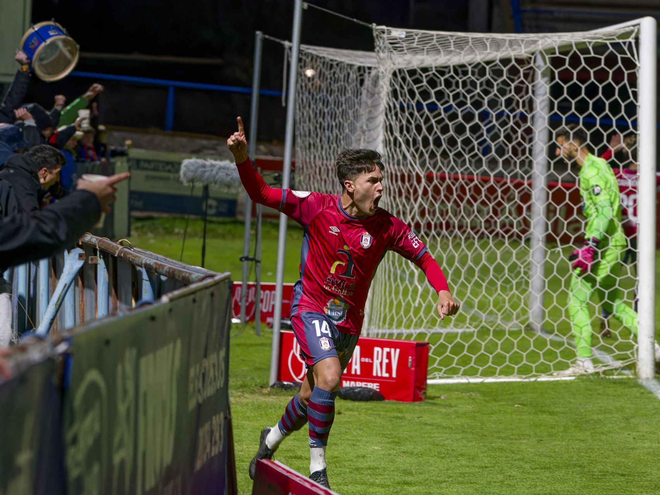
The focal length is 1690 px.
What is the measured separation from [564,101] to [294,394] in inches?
1266

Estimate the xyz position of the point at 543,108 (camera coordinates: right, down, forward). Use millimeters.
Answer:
(2488, -1621, 19741)

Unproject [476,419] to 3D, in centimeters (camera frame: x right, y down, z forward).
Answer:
(108, 127, 1252)

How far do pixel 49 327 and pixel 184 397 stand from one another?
5.17 m

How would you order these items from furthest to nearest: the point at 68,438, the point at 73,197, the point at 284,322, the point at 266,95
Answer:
the point at 266,95, the point at 284,322, the point at 73,197, the point at 68,438

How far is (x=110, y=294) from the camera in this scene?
9.57m

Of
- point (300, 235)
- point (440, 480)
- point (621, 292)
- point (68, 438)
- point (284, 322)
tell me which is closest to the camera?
point (68, 438)

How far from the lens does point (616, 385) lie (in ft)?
48.0

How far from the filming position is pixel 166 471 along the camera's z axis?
5.86m

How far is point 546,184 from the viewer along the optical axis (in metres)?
19.9

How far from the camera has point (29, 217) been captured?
538cm

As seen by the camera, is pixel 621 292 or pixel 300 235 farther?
pixel 300 235

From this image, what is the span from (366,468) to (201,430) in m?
3.28

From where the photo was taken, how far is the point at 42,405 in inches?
158

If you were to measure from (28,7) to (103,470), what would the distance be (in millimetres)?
25486

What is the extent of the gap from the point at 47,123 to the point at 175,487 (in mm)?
14030

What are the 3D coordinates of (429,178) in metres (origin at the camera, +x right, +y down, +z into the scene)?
(1.93, -1.34, 32.80)

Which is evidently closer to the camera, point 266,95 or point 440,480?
point 440,480

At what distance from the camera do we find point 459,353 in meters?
18.3

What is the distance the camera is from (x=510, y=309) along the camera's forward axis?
68.3 ft

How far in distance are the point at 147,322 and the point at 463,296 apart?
20.3m

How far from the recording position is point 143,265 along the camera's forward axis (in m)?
8.02

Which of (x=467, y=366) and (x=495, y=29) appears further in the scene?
(x=495, y=29)
